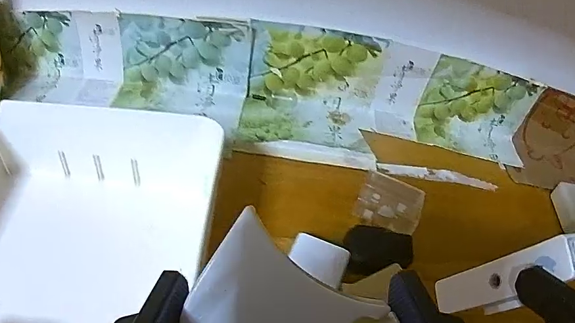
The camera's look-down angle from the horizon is 45 deg.
